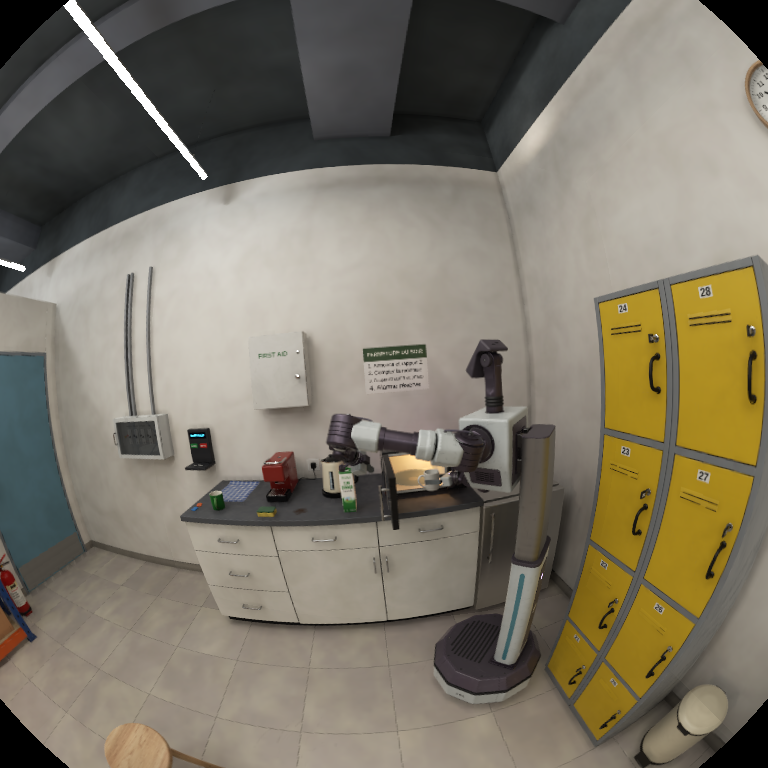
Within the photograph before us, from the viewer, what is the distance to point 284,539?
1.360m

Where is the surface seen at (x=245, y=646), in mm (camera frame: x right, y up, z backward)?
(-857, -1624, -1200)

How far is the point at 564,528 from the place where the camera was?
1581 mm

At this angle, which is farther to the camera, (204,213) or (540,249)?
(204,213)

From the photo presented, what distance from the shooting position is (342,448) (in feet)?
2.747

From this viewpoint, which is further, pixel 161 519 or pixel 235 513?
pixel 161 519

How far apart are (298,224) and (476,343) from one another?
1.518m

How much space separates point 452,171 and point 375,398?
188.4 centimetres

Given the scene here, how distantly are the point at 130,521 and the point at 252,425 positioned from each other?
173.7 cm

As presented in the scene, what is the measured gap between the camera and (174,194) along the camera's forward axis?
1745mm

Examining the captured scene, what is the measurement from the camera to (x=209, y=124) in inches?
60.87

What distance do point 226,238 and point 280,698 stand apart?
9.613ft

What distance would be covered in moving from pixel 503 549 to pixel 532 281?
69.27 inches

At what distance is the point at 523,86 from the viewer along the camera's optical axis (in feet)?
3.864

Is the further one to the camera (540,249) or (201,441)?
(201,441)

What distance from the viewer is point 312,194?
1853mm

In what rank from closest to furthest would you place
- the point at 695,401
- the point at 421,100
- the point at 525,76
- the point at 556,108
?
the point at 695,401
the point at 556,108
the point at 525,76
the point at 421,100

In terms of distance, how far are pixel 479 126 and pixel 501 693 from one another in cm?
392.2

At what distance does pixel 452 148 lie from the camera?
190.9 centimetres

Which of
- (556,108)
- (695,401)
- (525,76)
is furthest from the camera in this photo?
(525,76)

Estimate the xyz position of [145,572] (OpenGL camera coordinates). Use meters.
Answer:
(-2.151, -1.700, -1.698)

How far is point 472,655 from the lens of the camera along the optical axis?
956 millimetres

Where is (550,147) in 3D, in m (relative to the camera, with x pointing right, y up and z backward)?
(1.027, 1.459, -1.231)
